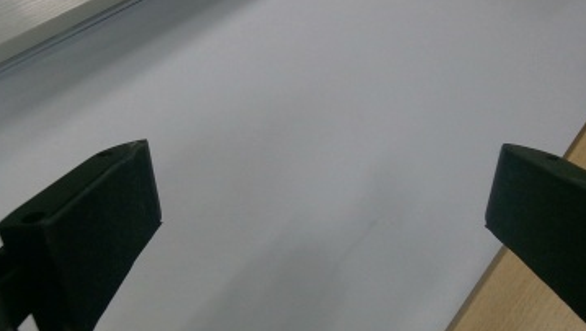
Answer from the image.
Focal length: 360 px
Distance from the spot at pixel 270,225 to the spot at pixel 359,95? Answer in metres.
Answer:
It's about 0.087 meters.
Is the spot at pixel 157,269 farther from the camera than the spot at pixel 235,31, or is it the other way around?
Answer:
Farther: the spot at pixel 235,31
Compare the depth of the spot at pixel 266,328 and the spot at pixel 270,225. Which is farther?
Answer:
The spot at pixel 270,225 is deeper.
What's nearer the camera in this picture, the spot at pixel 577,149 or the spot at pixel 474,51?
Answer:
The spot at pixel 577,149 is the nearer one.
Tell me the distance from the camera to the spot at pixel 359,95. Answer in metres.
Answer:
Somewhere near 0.190 meters.
Judging from the image, how far is the spot at pixel 235,31 from the spot at pixel 157,269? Answer in metres.
Answer:
It comes to 0.147 meters.
Could you tell me how far apart the spot at pixel 266,328 and the spot at pixel 474,51 really are? Answer in metres.
Answer:
Looks like 0.189 meters.
